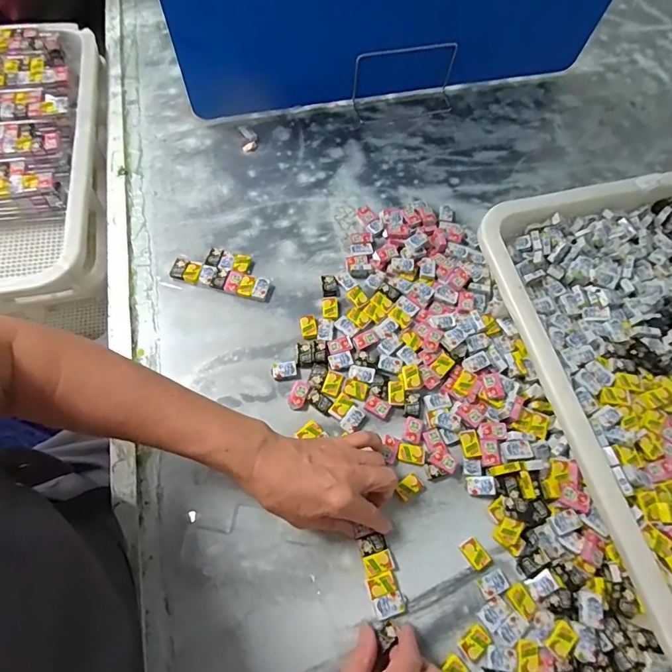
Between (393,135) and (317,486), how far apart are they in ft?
1.705

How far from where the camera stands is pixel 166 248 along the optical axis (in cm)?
54.4

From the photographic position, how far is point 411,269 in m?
0.526

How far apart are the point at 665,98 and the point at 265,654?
949 mm

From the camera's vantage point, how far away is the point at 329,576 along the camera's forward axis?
1.290ft

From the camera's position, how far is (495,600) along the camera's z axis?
1.259ft

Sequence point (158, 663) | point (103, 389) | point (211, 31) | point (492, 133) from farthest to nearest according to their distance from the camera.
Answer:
point (492, 133) > point (211, 31) > point (158, 663) > point (103, 389)

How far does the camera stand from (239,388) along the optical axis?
1.529ft

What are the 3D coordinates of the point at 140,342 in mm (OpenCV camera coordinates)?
(-221, 7, 486)

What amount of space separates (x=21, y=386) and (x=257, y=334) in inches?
9.19

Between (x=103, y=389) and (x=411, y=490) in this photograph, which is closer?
(x=103, y=389)

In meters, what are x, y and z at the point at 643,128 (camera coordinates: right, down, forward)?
(0.478, -0.322, 0.668)

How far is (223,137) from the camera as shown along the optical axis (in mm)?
630

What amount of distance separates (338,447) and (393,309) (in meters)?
0.187

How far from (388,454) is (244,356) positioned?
189 mm

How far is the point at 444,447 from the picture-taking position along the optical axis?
0.437m

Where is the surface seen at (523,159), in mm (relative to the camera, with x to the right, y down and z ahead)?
(273, -257, 625)

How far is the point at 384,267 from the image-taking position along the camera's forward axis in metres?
0.530

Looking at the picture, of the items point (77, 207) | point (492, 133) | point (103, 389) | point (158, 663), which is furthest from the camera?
point (492, 133)

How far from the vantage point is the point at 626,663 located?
0.355 metres

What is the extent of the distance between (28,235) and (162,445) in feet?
1.397

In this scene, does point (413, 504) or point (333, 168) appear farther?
point (333, 168)

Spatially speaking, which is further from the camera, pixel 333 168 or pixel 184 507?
pixel 333 168
